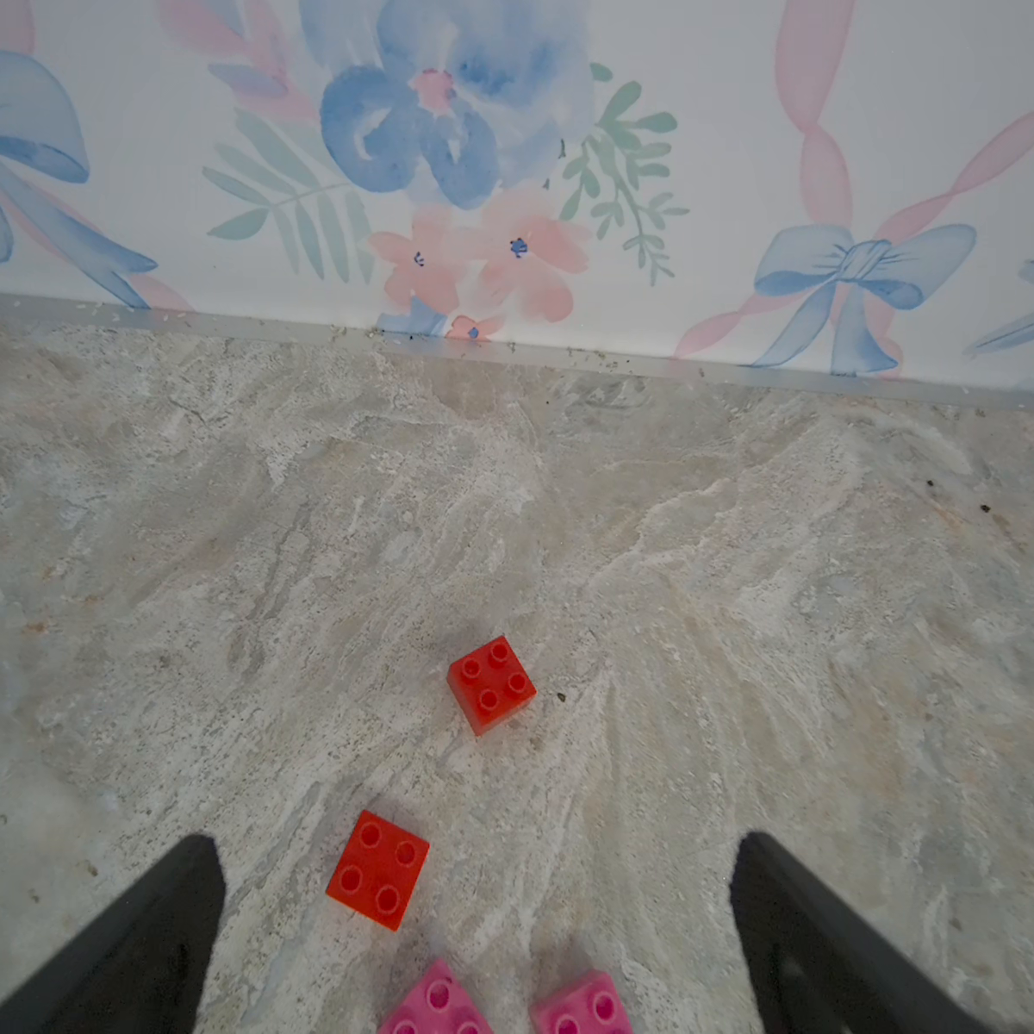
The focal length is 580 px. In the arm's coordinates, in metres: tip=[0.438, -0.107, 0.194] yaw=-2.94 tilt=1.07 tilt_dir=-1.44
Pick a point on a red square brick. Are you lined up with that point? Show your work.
Red square brick: pixel (379, 869)
Going straight down, the gripper lands at: (424, 908)
Offset right in the image ≈ -0.020 m
Offset up in the image ≈ 0.011 m
Image right, in the arm's axes = (cos(yaw), sin(yaw)) = (cos(-2.94), sin(-2.94)) = (-0.980, -0.200)
Image up, in the arm's axes = (-sin(yaw), cos(yaw)) = (0.200, -0.980)
Move = offset right × image right + offset up × image up = -0.020 × (-0.980, -0.200) + 0.011 × (0.200, -0.980) = (0.022, -0.007) m
New position = tip + move = (0.438, -0.107) + (0.022, -0.007) = (0.460, -0.114) m
Length of the move = √(0.022² + (-0.007)²) = 0.023 m
Lined up (within 0.02 m)? 0.023 ≥ 0.02, so no
